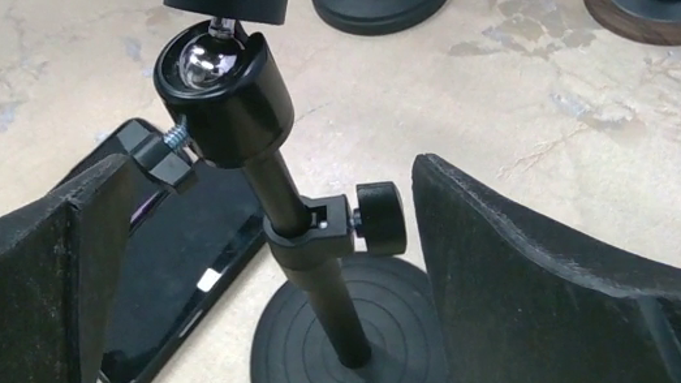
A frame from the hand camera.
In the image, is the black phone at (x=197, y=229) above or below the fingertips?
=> The black phone at (x=197, y=229) appears below the fingertips in the image.
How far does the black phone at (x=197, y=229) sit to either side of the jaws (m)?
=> Approximately 0.05 m to the left.
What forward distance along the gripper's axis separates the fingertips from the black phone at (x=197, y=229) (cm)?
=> That'd be 8 cm.
